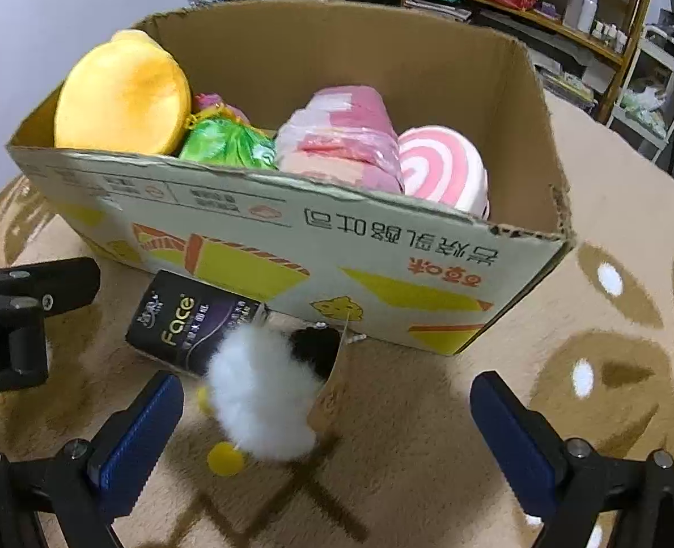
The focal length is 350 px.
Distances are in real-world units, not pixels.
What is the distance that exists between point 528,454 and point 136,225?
0.537 feet

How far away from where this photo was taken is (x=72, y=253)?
0.669 feet

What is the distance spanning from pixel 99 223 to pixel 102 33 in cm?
103.9

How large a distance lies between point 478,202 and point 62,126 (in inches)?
8.06

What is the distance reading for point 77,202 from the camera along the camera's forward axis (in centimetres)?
13.2

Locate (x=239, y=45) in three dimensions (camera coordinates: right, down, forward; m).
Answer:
(-0.063, -0.150, 0.187)

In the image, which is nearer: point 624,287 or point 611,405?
point 611,405

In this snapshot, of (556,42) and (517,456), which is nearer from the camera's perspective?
(517,456)

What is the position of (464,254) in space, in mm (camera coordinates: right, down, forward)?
(34, -5, 90)

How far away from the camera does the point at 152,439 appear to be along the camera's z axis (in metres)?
0.078

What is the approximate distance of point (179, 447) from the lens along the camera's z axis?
144mm

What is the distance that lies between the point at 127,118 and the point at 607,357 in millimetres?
300

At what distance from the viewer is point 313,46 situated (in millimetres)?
180

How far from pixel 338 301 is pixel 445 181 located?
6.7 cm

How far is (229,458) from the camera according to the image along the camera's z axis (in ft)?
0.428

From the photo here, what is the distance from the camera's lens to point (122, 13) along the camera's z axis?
67.7 centimetres

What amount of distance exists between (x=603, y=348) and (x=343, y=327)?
164 millimetres

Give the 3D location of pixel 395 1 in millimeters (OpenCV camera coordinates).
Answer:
(193, -860, 851)

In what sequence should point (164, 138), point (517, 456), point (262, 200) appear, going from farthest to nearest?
point (164, 138) > point (262, 200) > point (517, 456)

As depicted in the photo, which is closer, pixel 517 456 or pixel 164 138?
pixel 517 456

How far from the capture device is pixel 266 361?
132 mm

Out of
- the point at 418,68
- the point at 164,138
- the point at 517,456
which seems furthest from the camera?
the point at 418,68

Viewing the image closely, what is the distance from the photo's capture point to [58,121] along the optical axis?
0.124m
